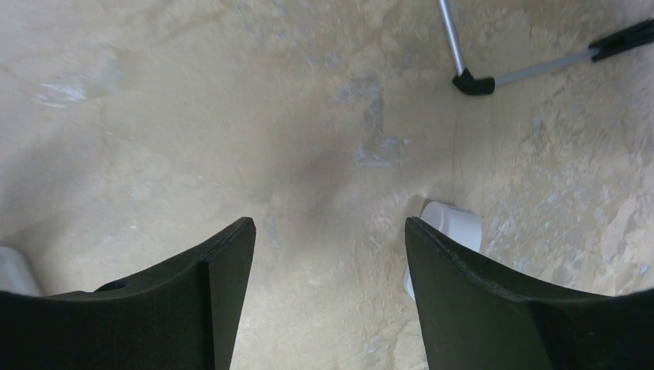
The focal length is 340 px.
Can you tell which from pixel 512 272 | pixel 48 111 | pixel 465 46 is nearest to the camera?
pixel 512 272

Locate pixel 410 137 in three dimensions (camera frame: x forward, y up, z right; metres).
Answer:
(0.210, 0.033, 0.048)

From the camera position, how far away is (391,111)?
0.21 m

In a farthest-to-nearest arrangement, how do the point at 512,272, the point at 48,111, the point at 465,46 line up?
1. the point at 465,46
2. the point at 48,111
3. the point at 512,272

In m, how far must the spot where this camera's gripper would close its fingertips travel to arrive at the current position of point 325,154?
0.06

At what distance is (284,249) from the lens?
0.20 metres

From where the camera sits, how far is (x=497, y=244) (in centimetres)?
23.1

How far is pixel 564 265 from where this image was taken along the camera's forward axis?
9.58 inches

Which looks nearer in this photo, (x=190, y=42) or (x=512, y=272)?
(x=512, y=272)

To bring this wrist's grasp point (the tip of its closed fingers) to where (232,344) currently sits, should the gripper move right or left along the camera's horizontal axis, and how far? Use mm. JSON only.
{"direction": "left", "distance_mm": 34}

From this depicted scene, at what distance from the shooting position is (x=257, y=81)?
0.624 feet

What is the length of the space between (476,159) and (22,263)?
0.27m

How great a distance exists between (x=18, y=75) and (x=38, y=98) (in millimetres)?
13

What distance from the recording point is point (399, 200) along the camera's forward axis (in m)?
0.21

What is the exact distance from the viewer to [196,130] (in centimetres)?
18.7

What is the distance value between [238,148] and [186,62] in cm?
5.4

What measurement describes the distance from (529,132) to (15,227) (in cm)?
31.1

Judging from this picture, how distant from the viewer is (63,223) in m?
0.18

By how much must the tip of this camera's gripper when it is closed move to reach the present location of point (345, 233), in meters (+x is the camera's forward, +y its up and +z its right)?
(0.060, -0.011, 0.009)

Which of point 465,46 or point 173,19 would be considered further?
point 465,46

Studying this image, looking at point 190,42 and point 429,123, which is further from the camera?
point 429,123

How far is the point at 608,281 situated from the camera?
0.828ft

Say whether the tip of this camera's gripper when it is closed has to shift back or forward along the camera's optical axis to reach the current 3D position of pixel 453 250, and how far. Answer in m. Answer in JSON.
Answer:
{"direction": "back", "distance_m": 0.048}

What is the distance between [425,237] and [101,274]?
0.18m

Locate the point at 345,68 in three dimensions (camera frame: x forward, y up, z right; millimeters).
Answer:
(198, 72, 7)

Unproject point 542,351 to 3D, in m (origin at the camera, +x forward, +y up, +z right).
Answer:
(0.057, -0.028, 0.036)

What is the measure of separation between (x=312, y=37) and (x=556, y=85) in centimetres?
16.7
